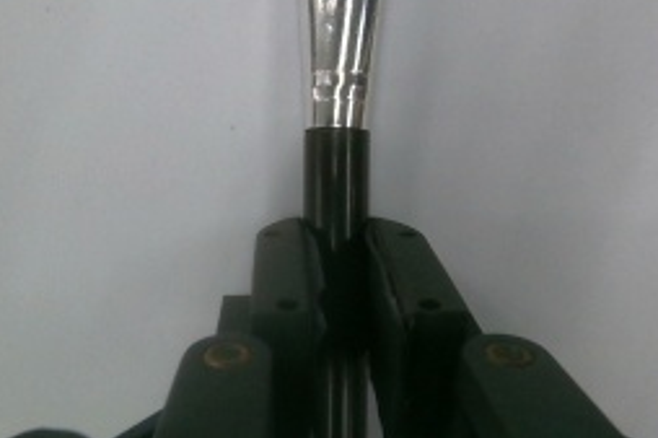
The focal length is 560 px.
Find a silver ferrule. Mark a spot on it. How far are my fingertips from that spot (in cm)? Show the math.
Where the fingertips would meet: at (331, 269), depth ≈ 11.4 cm
Silver ferrule: at (338, 24), depth ≈ 9.3 cm
Forward = object depth - fingertip depth = 9.3 - 11.4 = -2.1 cm
Right of the fingertips ≈ 0.0 cm
Down from the fingertips ≈ -4.2 cm
Total distance = √(forward² + right² + down²) = √((-2.1)² + 0.0² + (-4.2)²) = 4.7 cm
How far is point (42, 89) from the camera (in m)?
0.107
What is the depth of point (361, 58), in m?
0.095
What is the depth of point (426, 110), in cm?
10.8
